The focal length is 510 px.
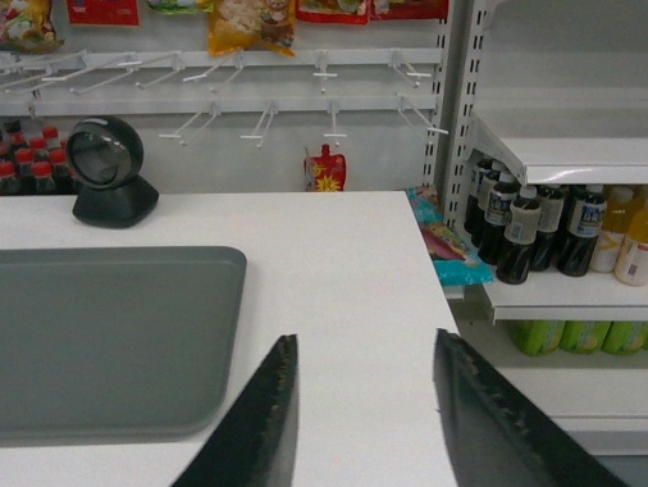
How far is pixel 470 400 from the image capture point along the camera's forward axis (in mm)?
83

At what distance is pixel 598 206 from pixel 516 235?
16.8cm

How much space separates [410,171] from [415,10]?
363 millimetres

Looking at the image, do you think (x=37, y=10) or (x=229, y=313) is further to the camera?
(x=37, y=10)

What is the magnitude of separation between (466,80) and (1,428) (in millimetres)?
1051

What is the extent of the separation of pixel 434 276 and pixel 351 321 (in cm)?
12.5

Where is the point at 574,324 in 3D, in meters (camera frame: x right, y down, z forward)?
(0.586, 0.190, 1.216)

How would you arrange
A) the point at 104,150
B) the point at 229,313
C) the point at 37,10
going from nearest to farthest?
1. the point at 229,313
2. the point at 104,150
3. the point at 37,10

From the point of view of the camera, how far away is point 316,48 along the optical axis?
1070 mm

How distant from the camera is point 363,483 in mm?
358

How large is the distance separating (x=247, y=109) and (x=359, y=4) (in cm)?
31.9

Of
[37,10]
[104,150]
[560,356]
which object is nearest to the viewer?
[104,150]

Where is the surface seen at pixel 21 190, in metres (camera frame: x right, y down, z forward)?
(-0.552, -0.097, 0.924)

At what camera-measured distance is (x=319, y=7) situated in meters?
1.00

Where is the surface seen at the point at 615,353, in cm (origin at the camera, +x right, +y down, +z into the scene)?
(70.9, 26.7, 126.5)

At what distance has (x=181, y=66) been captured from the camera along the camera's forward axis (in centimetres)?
106.6

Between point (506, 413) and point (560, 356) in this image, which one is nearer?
point (506, 413)

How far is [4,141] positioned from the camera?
1.08 m

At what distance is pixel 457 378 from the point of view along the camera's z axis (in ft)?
0.29

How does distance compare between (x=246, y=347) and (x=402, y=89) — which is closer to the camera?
(x=246, y=347)

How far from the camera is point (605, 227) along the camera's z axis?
106.0 centimetres

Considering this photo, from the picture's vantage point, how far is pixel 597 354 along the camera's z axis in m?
1.27

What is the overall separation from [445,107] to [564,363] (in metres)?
0.67
